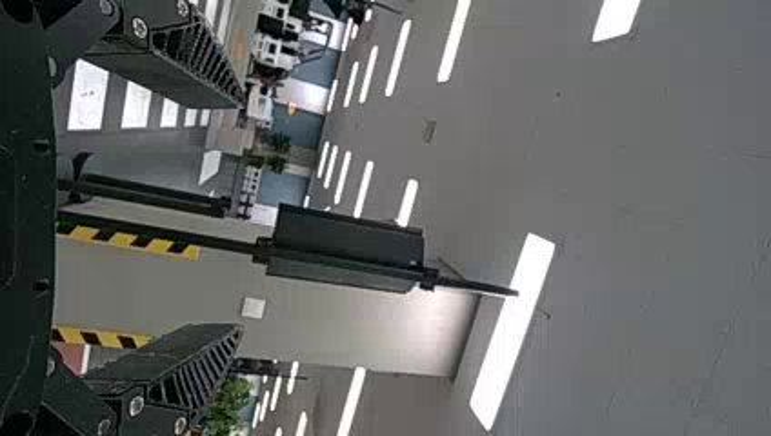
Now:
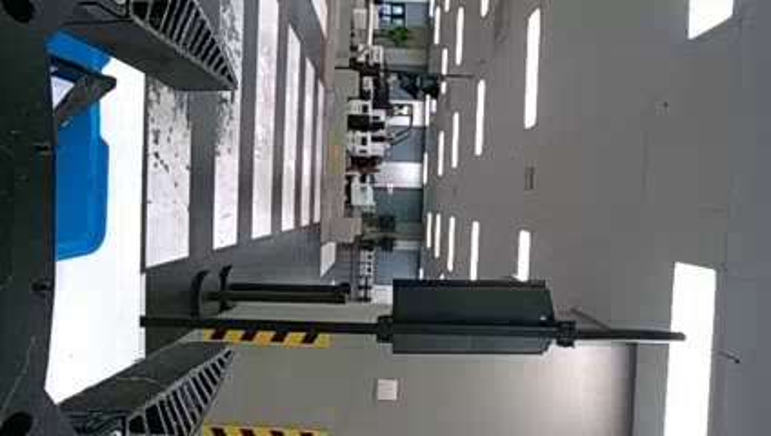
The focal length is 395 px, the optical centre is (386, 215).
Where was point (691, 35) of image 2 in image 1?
[595, 39]
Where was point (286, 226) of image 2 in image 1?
[166, 122]
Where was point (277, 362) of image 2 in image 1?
[135, 267]
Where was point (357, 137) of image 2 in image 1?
[265, 42]
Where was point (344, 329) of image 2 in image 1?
[219, 245]
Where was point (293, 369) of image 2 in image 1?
[154, 277]
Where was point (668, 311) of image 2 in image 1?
[511, 272]
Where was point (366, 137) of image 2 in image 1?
[275, 45]
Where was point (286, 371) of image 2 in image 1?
[145, 278]
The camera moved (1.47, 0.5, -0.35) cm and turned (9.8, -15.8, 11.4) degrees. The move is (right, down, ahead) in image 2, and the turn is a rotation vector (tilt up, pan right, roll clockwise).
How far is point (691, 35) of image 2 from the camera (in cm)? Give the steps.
In image 1: (595, 39)
Lens distortion: small
Corrected for the turn = (595, 39) rotated by (-9.8, 15.8, -11.4) degrees = (697, 37)
Shift in x = 697 - 691 = 6 px, too small to triangulate
Depth ~ 201.7 cm
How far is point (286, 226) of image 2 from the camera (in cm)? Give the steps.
In image 1: (166, 122)
Lens distortion: small
Corrected for the turn = (166, 122) rotated by (-9.8, 15.8, -11.4) degrees = (289, 227)
Shift in x = 289 - 286 = 3 px, too small to triangulate
Depth ~ 420.2 cm
